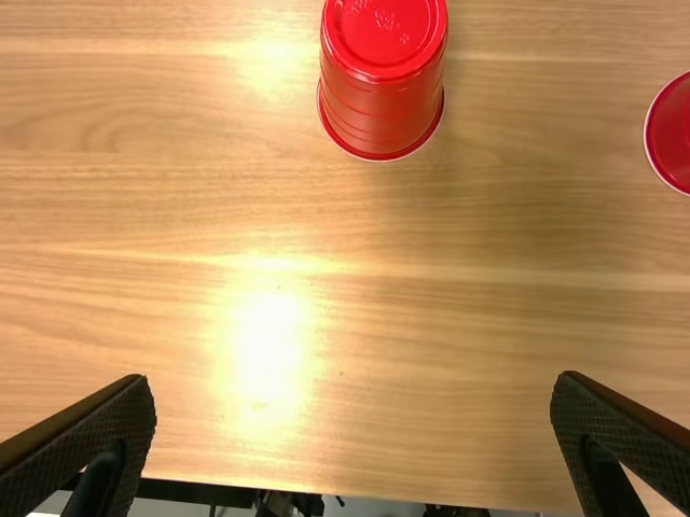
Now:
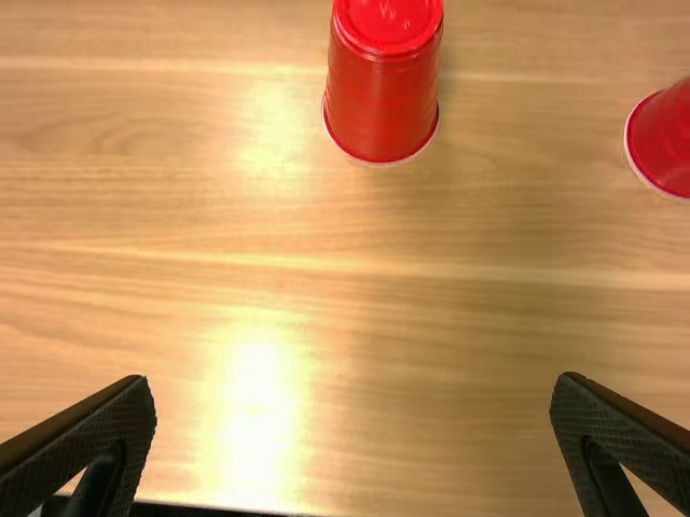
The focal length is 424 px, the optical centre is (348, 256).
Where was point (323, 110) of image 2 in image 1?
[319, 99]
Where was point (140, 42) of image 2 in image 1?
[116, 19]
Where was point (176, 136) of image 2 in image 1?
[165, 130]
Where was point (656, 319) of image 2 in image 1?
[653, 320]
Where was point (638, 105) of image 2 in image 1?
[662, 91]
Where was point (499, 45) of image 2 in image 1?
[515, 17]
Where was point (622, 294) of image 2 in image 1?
[622, 296]
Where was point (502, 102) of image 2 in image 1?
[514, 87]
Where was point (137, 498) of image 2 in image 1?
[161, 478]
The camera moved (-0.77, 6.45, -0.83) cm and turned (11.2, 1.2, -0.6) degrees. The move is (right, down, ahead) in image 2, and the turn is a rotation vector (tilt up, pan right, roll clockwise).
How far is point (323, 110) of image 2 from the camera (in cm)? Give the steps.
Match in image 1: (319, 99)
Lens distortion: small
With the camera's turn undone = (319, 99) rotated by (-11.2, -1.2, 0.6) degrees = (313, 187)
Shift in y = 187 − 110 = 77 px
Pixels from centre = 187 − 256 = -69 px
Depth = (focal length × move down − pixels from centre × move ahead) ÷ shift = (424 × 6.45 − (-69) × (-0.83)) ÷ 77 = (2734.8 − 57.27) ÷ 77 = 2677.53 ÷ 77 = 34.8 cm
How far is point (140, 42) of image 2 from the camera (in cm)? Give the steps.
Match in image 1: (116, 19)
Lens distortion: small
With the camera's turn undone = (116, 19) rotated by (-11.2, -1.2, 0.6) degrees = (126, 114)
Shift in y = 114 − 42 = 72 px
Pixels from centre = 114 − 256 = -142 px
Depth = (focal length × move down − pixels from centre × move ahead) ÷ shift = (424 × 6.45 − (-142) × (-0.83)) ÷ 72 = (2734.8 − 117.86) ÷ 72 = 2616.94 ÷ 72 = 36.3 cm
